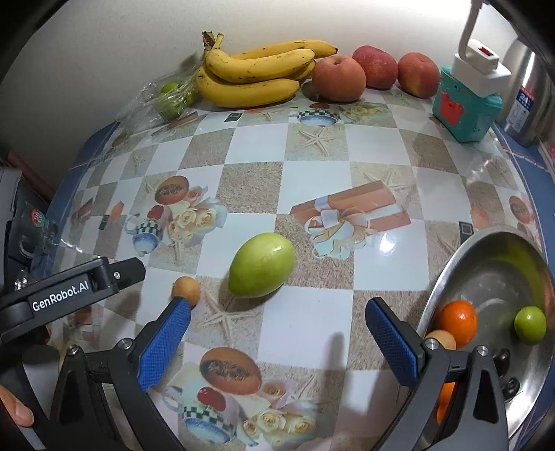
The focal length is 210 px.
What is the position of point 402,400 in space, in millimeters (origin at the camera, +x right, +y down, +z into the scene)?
(78, 100, 84)

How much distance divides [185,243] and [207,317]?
0.249 ft

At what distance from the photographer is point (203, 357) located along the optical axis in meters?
0.150

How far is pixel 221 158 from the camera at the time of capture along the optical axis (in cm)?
22.9

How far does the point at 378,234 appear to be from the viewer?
0.532ft

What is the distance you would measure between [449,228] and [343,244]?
0.107m

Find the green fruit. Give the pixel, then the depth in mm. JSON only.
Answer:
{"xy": [262, 265], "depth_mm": 135}

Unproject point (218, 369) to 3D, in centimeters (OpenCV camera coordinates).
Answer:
(-4.7, 10.6, 14.5)

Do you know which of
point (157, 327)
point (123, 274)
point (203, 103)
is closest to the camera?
point (157, 327)

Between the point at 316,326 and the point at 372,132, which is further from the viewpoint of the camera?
the point at 372,132

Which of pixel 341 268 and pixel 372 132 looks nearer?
pixel 341 268

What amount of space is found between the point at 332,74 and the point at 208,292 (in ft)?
0.913

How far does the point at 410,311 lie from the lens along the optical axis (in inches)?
5.28

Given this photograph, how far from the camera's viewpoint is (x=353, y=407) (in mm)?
114

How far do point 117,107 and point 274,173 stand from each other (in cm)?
56.5

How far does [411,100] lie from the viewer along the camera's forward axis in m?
0.225

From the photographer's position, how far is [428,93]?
207 mm

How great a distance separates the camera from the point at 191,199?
0.707ft
